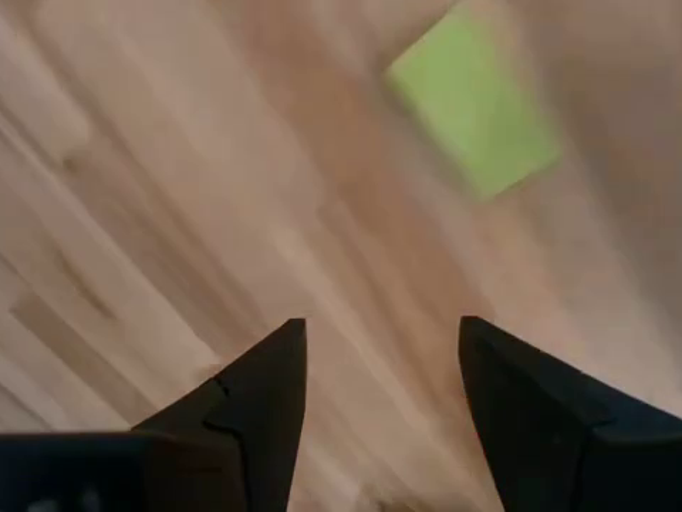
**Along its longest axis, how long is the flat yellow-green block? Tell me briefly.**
around 2.6in

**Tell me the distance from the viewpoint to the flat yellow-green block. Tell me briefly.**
The camera is 6.3in from the flat yellow-green block.

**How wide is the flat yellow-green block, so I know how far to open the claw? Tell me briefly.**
Close to 1.4in.

